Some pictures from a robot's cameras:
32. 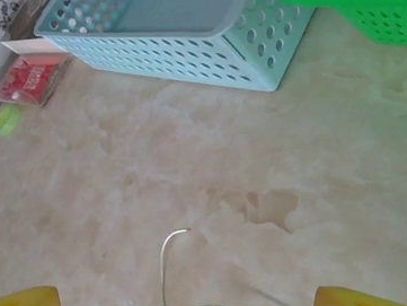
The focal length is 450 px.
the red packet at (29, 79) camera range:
61 cm
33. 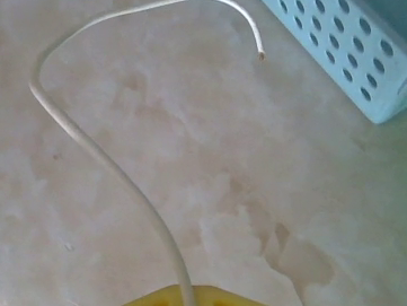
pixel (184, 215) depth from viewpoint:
25 cm
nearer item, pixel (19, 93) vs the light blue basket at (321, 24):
the light blue basket at (321, 24)
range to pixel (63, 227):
26 cm
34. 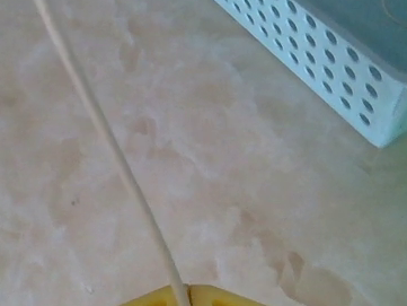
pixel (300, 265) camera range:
25 cm
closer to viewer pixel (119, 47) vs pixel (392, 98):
pixel (392, 98)
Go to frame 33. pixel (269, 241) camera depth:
25 cm
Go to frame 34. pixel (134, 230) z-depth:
27 cm
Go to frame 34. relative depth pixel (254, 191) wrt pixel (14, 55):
-8 cm
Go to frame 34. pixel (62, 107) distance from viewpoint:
32 cm
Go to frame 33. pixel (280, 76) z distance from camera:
28 cm
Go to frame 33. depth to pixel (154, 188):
26 cm
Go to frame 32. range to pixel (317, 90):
31 cm
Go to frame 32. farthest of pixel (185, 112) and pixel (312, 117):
pixel (185, 112)
